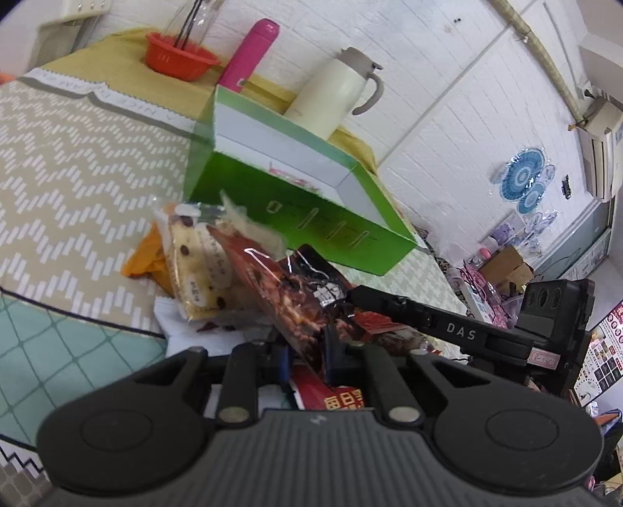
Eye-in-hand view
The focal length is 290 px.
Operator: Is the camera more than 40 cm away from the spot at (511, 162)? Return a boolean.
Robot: true
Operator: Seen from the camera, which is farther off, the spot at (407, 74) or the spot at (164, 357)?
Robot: The spot at (407, 74), by depth.
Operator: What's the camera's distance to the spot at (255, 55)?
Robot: Roughly 50.6 cm from the viewpoint.
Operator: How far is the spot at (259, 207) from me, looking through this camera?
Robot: About 24.5 cm.
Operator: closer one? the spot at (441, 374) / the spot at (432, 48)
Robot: The spot at (441, 374) is nearer the lens.
